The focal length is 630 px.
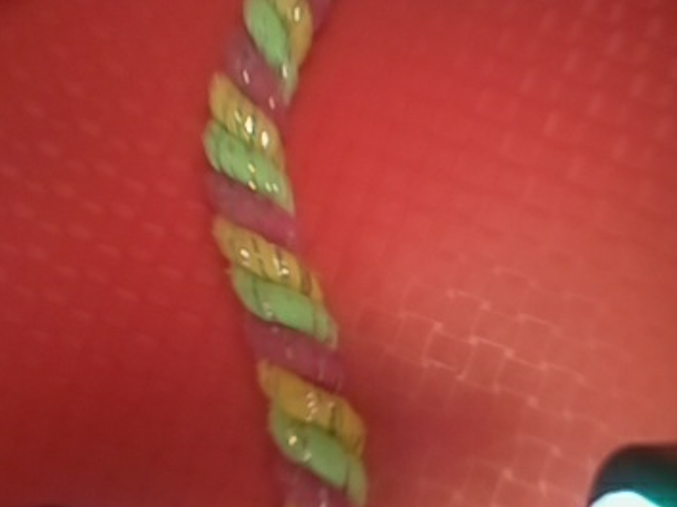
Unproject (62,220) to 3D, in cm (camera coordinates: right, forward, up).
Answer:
(-6.5, 15.1, 0.8)

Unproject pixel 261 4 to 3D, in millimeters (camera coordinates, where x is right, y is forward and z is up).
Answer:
(-17, 144, 55)

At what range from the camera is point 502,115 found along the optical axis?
149mm

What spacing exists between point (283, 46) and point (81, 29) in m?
0.056

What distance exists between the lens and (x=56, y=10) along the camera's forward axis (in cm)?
16.2

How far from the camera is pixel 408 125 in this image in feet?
0.492

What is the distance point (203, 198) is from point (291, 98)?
0.102ft

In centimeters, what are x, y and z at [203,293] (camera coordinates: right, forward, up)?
(-3.1, 14.5, -0.9)

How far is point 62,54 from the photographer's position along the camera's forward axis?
0.524ft

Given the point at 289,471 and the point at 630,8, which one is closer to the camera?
the point at 289,471

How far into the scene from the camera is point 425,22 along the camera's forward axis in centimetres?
15.5

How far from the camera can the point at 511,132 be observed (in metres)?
0.148

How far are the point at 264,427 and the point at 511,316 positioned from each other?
0.198 ft

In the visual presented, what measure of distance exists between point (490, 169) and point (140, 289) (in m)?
0.085

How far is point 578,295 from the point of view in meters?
0.140

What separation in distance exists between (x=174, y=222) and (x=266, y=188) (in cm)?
2.8

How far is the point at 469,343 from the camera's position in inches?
5.47

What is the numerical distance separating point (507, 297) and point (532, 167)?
0.031 metres

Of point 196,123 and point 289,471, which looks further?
point 196,123

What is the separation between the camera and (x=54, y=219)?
15.1cm
